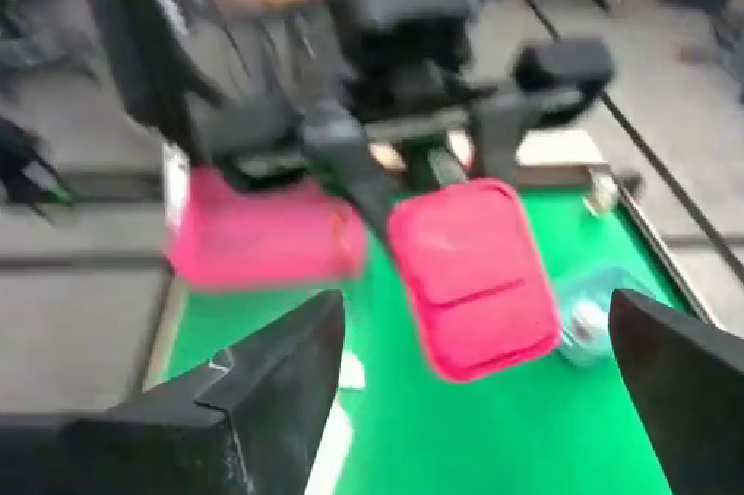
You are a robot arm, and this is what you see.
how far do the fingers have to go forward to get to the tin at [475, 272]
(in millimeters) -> 54
